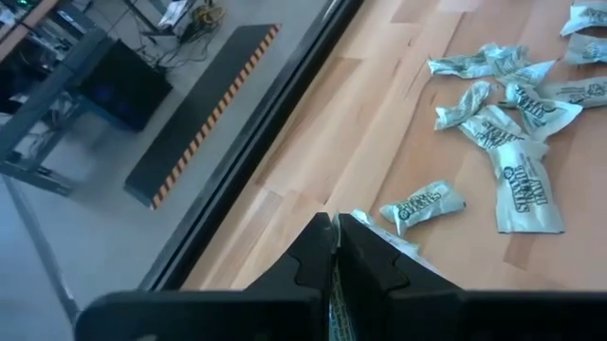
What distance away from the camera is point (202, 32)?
8.693 feet

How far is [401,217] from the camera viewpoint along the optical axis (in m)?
0.22

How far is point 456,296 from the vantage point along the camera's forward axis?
3.6 cm

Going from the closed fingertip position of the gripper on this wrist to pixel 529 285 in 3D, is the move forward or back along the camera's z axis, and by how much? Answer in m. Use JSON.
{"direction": "forward", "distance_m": 0.065}

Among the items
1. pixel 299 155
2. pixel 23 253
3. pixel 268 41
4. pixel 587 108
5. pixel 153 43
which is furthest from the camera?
pixel 153 43

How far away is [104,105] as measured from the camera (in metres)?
2.09

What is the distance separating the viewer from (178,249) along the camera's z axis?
0.969 ft

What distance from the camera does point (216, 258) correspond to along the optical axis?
0.953ft

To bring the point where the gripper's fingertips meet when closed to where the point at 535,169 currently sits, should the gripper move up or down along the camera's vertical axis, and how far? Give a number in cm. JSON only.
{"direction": "up", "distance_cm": 2.2}

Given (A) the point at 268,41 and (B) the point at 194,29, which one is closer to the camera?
(A) the point at 268,41

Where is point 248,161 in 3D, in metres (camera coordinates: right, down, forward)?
(-0.060, -0.012, 0.318)

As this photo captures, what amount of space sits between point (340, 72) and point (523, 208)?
219mm

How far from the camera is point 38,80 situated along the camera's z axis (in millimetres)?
2563

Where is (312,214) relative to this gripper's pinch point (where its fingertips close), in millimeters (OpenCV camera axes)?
(-5, 16, 155)

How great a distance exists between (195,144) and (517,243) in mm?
1922

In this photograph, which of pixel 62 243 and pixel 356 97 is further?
pixel 62 243

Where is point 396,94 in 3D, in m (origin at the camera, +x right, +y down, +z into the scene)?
(0.084, -0.073, 0.284)

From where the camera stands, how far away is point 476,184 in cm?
21.4

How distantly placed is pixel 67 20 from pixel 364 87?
3082 mm

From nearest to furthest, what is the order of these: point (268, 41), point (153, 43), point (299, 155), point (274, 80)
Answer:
point (299, 155), point (274, 80), point (268, 41), point (153, 43)

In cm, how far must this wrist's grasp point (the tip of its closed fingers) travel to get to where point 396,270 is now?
4.5

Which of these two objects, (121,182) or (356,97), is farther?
(121,182)

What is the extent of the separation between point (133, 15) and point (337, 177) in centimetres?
355.0

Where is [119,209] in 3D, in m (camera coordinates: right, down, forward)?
(-1.211, 0.238, 1.982)

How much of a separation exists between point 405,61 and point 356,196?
148 millimetres

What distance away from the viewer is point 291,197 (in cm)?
28.4

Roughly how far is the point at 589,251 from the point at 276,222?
214 mm
